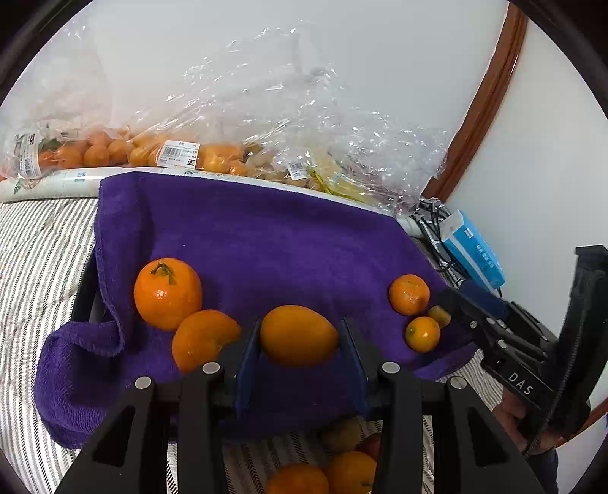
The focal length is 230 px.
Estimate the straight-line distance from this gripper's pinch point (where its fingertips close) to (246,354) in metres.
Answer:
0.05

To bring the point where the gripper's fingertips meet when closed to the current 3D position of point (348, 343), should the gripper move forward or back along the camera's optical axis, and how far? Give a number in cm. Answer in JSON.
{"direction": "back", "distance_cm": 3.5}

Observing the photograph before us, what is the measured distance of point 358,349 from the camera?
89 mm

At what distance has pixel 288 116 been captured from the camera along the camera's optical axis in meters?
0.29

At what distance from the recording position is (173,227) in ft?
0.60

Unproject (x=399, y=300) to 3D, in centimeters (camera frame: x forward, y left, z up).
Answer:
(21.2, -9.7, -3.6)

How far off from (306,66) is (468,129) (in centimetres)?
49.5

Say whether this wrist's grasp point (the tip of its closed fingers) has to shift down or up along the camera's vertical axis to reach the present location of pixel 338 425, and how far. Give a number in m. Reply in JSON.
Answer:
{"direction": "down", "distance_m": 0.059}

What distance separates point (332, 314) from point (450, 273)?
26.9cm

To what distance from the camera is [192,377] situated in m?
0.07

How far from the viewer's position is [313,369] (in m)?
0.15

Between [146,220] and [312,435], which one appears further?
[146,220]

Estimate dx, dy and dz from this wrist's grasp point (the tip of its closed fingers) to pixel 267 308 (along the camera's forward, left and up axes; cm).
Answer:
(4.0, 2.4, 0.1)

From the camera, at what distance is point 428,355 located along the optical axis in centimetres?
19.1

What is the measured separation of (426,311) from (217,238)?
0.22 m

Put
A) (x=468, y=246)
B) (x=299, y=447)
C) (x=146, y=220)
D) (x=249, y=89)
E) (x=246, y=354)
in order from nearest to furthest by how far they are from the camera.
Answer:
(x=246, y=354) → (x=299, y=447) → (x=146, y=220) → (x=249, y=89) → (x=468, y=246)

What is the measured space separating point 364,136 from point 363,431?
0.38 metres

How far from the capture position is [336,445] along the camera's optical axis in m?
0.10

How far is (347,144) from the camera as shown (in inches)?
12.66

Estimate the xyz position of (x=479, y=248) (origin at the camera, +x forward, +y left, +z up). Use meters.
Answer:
(0.318, -0.312, 0.026)

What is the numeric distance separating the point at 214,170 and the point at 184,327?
0.21 m

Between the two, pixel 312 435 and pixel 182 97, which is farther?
pixel 182 97

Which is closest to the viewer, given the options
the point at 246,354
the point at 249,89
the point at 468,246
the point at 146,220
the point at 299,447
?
the point at 246,354

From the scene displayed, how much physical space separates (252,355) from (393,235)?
26.1cm

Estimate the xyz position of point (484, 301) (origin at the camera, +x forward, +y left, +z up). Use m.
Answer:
(0.164, -0.170, -0.035)

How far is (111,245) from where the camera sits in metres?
0.12

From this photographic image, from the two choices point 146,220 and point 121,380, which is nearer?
point 121,380
